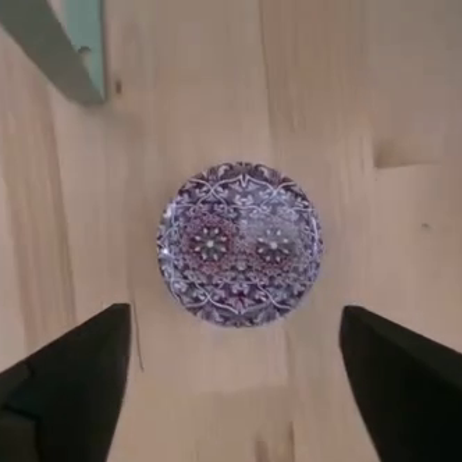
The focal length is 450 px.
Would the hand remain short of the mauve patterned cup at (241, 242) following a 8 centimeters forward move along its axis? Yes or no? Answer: no
